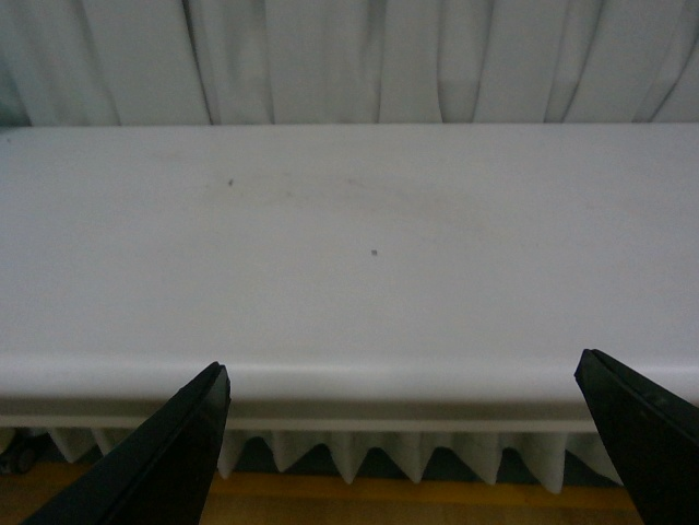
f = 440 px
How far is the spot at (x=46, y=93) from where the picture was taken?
60.7 cm.
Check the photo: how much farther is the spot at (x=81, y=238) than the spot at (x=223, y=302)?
8.3 cm.
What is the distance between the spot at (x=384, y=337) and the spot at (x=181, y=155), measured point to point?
40.3 cm.
